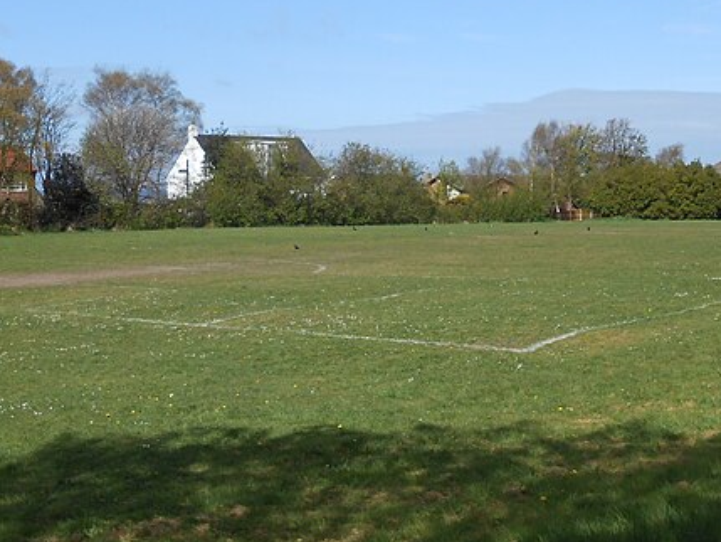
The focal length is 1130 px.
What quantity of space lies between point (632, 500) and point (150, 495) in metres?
3.02

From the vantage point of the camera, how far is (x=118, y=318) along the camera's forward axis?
1916 cm

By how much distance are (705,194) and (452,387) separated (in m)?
63.8

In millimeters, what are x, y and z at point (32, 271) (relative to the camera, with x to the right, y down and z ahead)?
(-8938, 23, 30746)

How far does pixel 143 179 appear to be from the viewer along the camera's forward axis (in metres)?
74.6

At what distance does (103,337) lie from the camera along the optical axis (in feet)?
54.4

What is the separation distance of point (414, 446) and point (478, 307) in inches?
442

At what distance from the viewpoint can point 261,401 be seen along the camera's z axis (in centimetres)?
1083

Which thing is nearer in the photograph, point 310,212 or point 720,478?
point 720,478

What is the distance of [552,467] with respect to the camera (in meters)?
7.83

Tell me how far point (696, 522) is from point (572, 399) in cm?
525

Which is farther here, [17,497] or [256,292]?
[256,292]

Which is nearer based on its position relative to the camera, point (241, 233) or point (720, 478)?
point (720, 478)

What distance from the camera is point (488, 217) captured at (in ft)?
231

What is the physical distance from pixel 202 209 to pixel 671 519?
195ft

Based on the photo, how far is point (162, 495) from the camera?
7.25 m

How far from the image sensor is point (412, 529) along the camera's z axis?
250 inches

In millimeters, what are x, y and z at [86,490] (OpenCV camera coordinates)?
(-1791, 1434, 7377)

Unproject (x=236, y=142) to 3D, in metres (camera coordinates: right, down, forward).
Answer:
(-7.40, -7.65, 67.16)

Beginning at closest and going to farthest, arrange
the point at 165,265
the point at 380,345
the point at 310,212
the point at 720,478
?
the point at 720,478
the point at 380,345
the point at 165,265
the point at 310,212

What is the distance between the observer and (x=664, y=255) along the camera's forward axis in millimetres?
33853

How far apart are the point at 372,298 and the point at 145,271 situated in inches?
409

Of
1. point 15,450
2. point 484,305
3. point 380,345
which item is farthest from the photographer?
point 484,305
